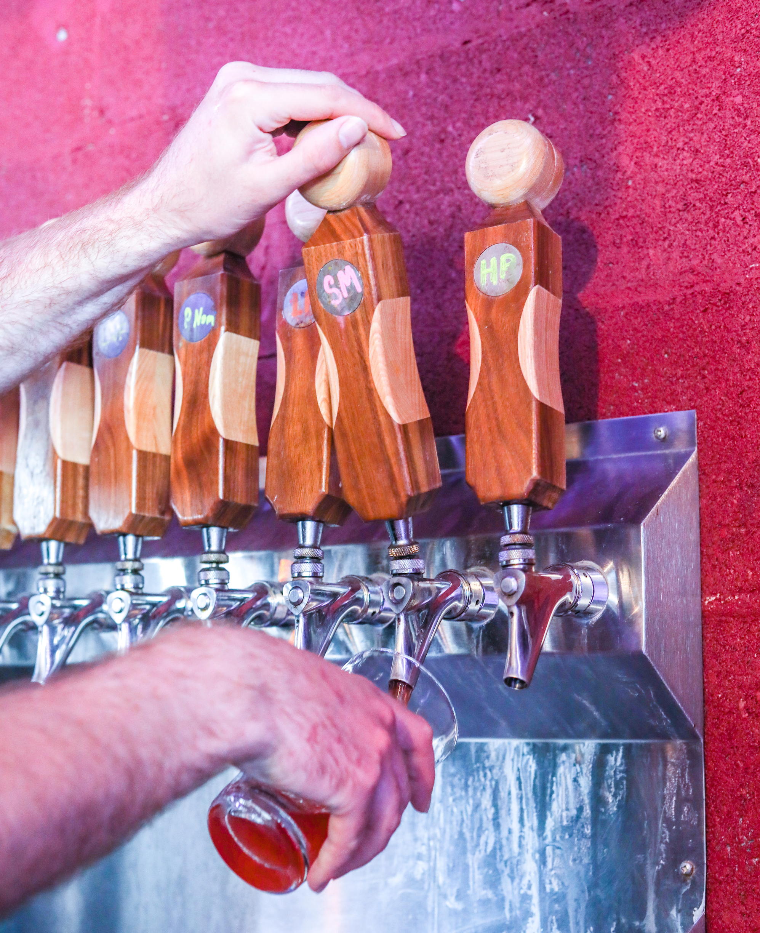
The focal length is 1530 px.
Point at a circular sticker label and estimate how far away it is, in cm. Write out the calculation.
Pixel: (340, 287)
Opposite edges: (335, 260), (344, 314)
Apparent size = sqrt((344 - 335)^2 + (314 - 260)^2) = 55 px
Physical size: about 3.4 cm
Depth = focal length * physical size / apparent size = 1530 * 3.4 / 55 = 94.6 cm
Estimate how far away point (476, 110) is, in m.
1.122
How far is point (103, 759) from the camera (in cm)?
71.8
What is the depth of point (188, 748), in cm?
75.0
